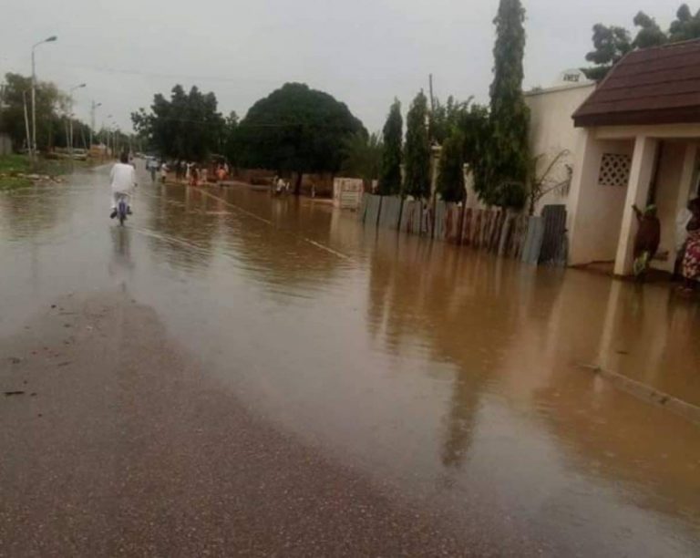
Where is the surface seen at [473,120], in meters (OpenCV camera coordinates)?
(3.56, -4.56, 19.64)

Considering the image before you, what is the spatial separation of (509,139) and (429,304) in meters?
9.71

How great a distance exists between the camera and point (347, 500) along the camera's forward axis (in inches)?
147

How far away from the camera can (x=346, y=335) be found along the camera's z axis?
760 cm

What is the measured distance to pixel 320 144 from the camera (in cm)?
4944

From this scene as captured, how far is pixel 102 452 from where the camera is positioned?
13.5 ft

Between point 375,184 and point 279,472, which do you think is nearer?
point 279,472

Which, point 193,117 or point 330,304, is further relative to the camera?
point 193,117

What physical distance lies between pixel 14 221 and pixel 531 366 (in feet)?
45.3

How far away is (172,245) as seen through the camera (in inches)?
554

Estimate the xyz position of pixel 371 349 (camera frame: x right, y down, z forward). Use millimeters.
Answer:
(223, 735, 7086)

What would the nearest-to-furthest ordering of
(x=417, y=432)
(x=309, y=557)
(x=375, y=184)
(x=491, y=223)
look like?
1. (x=309, y=557)
2. (x=417, y=432)
3. (x=491, y=223)
4. (x=375, y=184)

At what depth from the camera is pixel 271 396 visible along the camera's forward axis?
5.34 meters

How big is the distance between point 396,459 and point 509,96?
613 inches

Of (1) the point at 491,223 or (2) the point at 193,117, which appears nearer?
(1) the point at 491,223

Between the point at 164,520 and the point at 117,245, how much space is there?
10724mm

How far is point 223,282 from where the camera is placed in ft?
33.6

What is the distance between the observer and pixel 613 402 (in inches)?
233

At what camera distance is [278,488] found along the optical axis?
3.81 metres

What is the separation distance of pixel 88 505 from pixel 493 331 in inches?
230

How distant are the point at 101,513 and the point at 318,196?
5008cm

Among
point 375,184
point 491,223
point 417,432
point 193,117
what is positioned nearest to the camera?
point 417,432

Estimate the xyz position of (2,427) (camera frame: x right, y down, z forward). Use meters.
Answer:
(-2.24, 0.95, 4.39)
